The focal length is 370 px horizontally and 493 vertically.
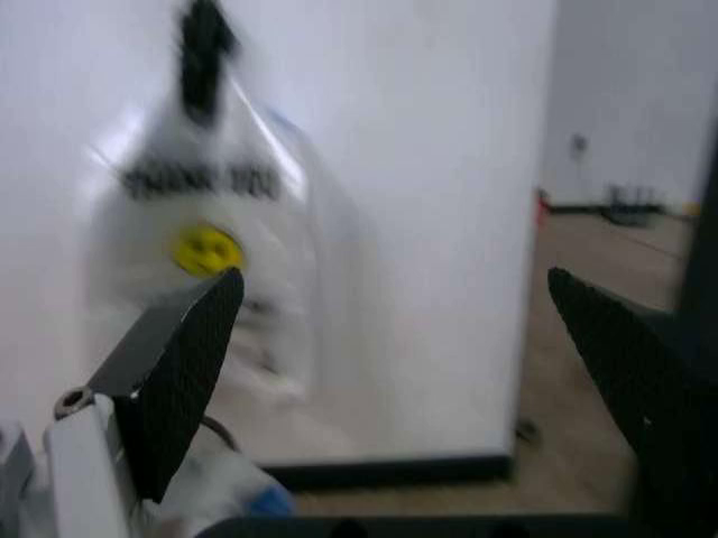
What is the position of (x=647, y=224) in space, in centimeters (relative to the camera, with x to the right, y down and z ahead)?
(216.5, -25.6, 266.3)

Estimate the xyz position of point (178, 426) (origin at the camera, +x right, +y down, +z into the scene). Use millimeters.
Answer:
(-40, 26, 82)

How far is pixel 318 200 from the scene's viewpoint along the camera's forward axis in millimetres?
566

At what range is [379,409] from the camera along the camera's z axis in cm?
65.5

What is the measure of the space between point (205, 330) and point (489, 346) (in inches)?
24.43

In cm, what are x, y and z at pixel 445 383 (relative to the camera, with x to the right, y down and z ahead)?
(16.3, 15.2, 65.3)

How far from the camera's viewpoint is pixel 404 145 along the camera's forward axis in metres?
0.558

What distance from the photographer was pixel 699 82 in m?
2.613

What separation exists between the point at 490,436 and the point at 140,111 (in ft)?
2.297

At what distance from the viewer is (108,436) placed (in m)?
0.062

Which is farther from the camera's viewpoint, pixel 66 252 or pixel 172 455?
pixel 66 252

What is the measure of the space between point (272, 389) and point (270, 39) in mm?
385

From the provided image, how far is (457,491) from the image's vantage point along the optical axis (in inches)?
27.27

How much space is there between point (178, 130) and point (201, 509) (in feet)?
1.241

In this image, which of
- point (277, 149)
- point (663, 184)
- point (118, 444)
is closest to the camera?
point (118, 444)

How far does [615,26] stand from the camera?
8.303 feet

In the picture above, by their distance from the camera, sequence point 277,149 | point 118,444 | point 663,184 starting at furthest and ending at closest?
1. point 663,184
2. point 277,149
3. point 118,444

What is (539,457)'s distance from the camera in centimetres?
77.3

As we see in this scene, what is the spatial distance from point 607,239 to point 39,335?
9.032 ft

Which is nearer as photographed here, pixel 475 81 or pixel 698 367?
pixel 698 367

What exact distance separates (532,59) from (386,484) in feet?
1.965

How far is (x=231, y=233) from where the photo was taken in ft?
1.742

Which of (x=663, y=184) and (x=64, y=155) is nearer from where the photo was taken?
(x=64, y=155)
